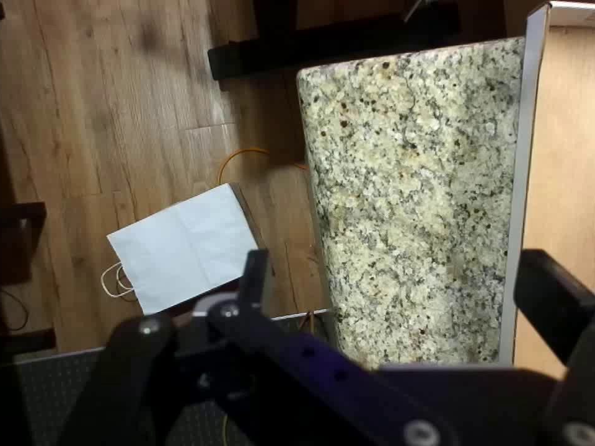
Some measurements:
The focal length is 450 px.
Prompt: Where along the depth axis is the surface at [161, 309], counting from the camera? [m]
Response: around 1.220m

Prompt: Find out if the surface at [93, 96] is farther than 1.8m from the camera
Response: nope

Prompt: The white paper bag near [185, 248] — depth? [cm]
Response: around 121.5cm

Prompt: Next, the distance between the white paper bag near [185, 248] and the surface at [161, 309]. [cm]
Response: around 17.6cm

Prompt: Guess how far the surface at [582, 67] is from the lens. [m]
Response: around 0.436m

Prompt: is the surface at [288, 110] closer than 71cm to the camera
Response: nope

